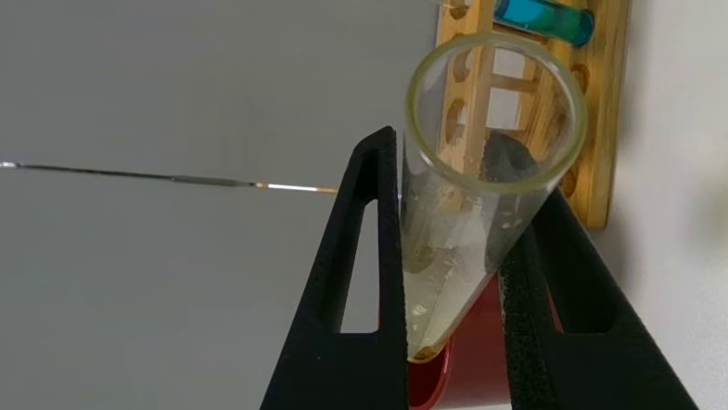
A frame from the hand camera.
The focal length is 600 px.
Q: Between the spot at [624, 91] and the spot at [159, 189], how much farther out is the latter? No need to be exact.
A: The depth of the spot at [159, 189] minus the depth of the spot at [624, 91] comes out to 148 mm.
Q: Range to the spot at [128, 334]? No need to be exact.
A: In camera coordinates, the spot at [128, 334] has a depth of 445 mm.
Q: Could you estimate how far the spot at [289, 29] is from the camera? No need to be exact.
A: In camera coordinates, the spot at [289, 29] has a depth of 453 mm.
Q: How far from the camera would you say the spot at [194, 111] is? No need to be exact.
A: Measured from the camera, the spot at [194, 111] is 440 mm away.
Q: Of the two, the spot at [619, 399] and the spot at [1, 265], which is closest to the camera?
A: Of the spot at [619, 399] and the spot at [1, 265], the camera is closer to the spot at [619, 399].
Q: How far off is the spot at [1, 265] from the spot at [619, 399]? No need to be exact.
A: The vector from the spot at [619, 399] to the spot at [1, 265] has a length of 439 mm.
